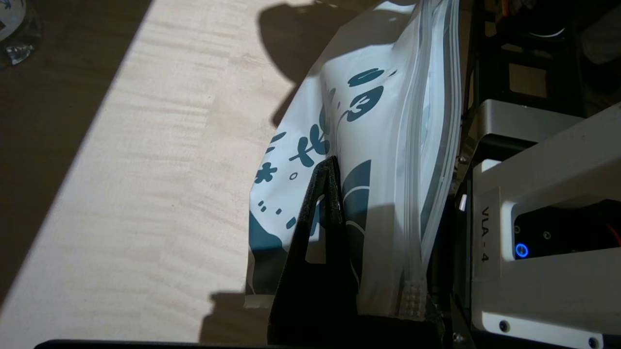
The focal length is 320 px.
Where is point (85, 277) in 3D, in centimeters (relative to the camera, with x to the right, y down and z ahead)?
(-14.3, 6.6, 19.9)

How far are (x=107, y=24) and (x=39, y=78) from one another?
2.63 inches

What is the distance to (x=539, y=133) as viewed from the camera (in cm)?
39.6

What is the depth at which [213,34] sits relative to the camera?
27.3 centimetres

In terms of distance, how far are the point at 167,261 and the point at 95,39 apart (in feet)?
0.625

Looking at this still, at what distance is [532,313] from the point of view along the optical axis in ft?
0.863

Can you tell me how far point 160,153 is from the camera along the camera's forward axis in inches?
9.15

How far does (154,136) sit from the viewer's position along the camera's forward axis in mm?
236

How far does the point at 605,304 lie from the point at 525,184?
4.88 inches

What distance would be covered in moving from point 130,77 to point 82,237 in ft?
0.410

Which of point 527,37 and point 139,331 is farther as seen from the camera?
point 527,37

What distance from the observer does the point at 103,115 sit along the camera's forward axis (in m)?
0.236

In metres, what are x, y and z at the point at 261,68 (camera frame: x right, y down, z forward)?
(-0.042, -0.090, 0.269)

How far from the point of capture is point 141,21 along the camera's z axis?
26.7 centimetres

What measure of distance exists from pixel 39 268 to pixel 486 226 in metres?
0.397

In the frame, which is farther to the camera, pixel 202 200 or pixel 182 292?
pixel 202 200

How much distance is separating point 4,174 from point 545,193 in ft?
1.407

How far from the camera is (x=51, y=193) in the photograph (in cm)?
21.3

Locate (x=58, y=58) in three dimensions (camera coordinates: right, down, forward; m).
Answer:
(-0.195, -0.090, 0.245)

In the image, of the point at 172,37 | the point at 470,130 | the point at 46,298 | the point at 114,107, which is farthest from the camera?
the point at 470,130

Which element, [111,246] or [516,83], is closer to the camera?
[111,246]

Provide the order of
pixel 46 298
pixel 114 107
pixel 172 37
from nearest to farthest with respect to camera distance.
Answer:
pixel 46 298, pixel 114 107, pixel 172 37

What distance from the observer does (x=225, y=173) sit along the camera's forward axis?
235mm
